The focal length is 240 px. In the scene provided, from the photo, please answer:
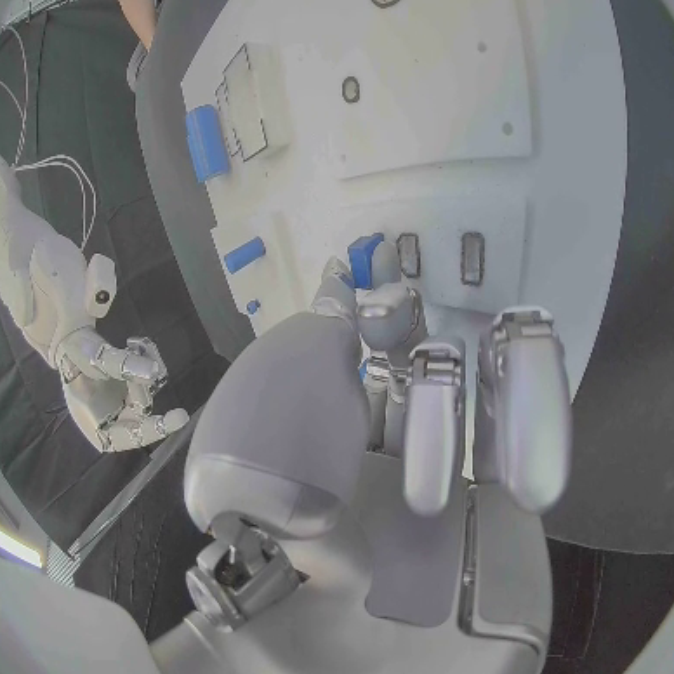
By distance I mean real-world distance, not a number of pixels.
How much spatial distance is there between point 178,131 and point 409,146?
37.5 centimetres

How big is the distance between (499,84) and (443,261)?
7.8cm

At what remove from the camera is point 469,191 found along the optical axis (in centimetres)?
9.7

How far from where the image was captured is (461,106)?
0.076 m

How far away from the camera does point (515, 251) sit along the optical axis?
0.091 meters

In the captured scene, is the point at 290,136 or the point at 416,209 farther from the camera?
the point at 290,136

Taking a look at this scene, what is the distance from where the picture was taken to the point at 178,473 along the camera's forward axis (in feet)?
2.857

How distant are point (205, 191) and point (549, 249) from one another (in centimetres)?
37.4

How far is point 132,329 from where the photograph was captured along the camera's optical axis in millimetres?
823

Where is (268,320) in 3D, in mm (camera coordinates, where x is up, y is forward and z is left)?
(16, 279, 84)

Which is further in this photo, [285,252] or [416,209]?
[285,252]

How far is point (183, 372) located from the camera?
1131mm

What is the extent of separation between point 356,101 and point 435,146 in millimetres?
49

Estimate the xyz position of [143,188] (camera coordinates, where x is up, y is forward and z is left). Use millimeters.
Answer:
(482, 709, 818)

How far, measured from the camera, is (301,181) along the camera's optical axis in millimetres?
162

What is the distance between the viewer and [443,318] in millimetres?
144

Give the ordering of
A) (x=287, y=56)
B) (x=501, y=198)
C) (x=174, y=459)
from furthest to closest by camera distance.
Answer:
1. (x=174, y=459)
2. (x=287, y=56)
3. (x=501, y=198)
